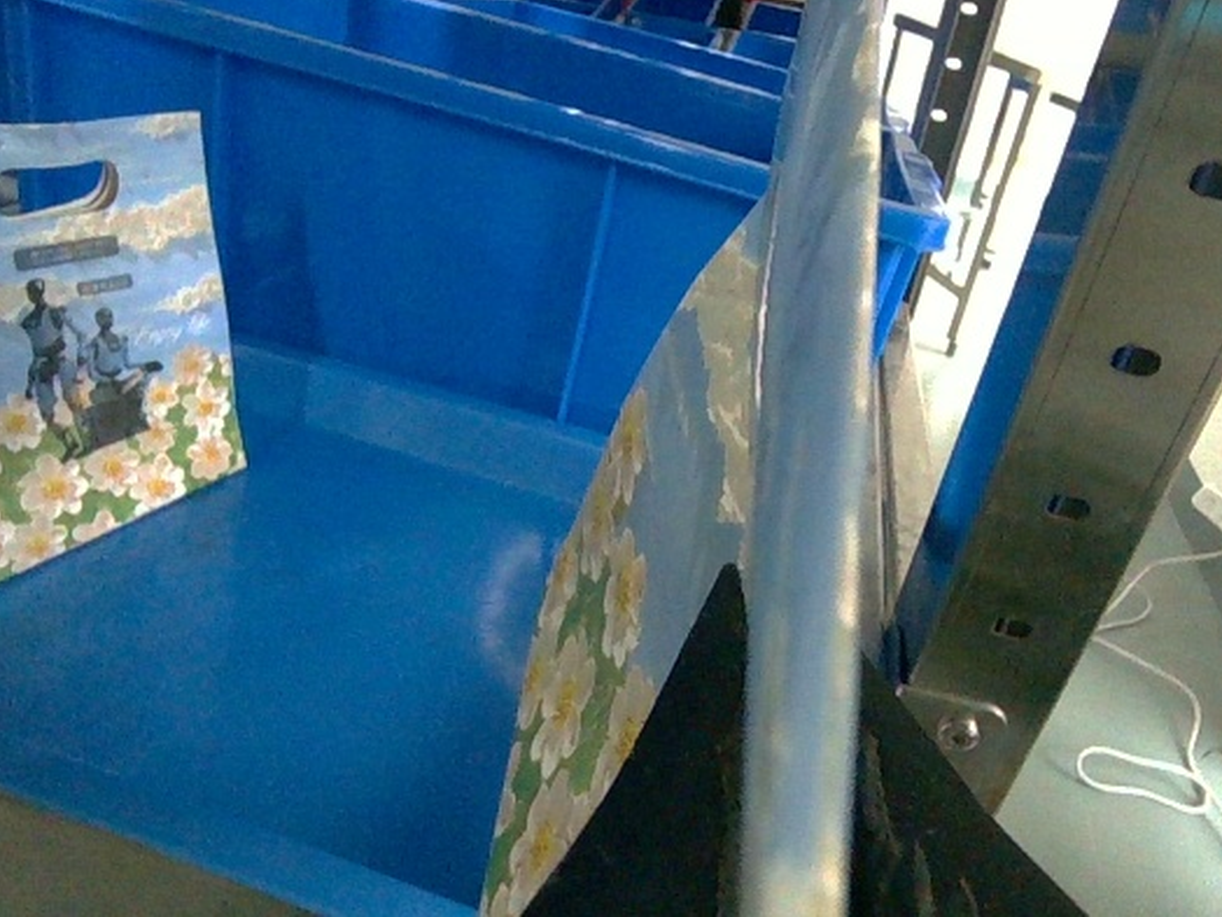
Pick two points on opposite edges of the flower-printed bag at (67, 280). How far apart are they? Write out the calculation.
Physical span ≈ 15.1 cm
Edge pixels: (60, 127), (80, 544)
Span in the image = sqrt((80 - 60)^2 + (544 - 127)^2) = 417 px
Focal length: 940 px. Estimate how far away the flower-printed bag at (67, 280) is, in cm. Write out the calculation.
Distance = focal length * physical span / span in the image = 940 * 15.1 / 417 = 34.0 cm
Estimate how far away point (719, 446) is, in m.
0.14
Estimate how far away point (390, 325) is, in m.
0.46
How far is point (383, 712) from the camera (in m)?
0.32
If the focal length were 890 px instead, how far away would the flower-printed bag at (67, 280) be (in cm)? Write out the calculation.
Distance = focal length * physical span / span in the image = 890 * 15.1 / 417 = 32.2 cm
